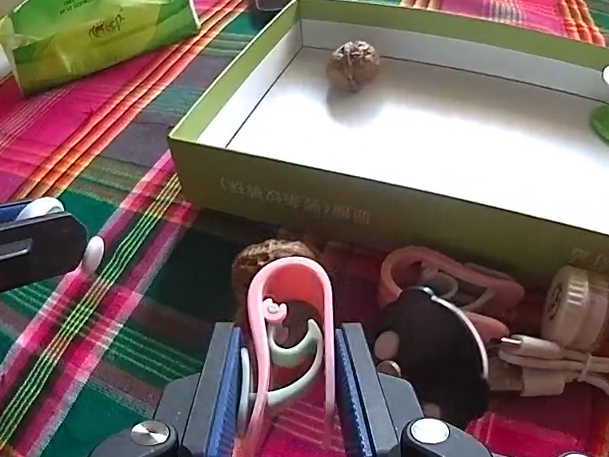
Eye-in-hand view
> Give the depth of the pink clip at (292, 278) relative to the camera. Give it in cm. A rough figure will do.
Approximately 12 centimetres.
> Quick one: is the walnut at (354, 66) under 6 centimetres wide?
Yes.
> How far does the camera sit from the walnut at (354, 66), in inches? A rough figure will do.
It's about 9 inches away.
